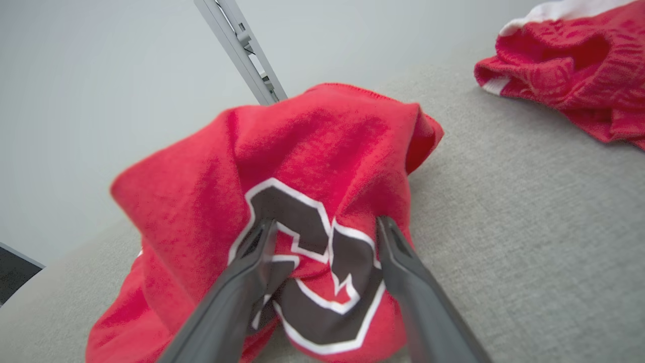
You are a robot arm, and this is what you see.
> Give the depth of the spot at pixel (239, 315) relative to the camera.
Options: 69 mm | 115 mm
69 mm
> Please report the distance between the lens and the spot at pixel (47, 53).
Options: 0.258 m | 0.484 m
0.484 m
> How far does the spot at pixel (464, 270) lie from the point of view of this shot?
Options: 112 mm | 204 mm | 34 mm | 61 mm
112 mm
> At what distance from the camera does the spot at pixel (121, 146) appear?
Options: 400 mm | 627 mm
627 mm
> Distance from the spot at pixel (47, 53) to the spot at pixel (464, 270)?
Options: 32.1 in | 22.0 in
32.1 in
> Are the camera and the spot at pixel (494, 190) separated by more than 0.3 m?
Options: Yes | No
No
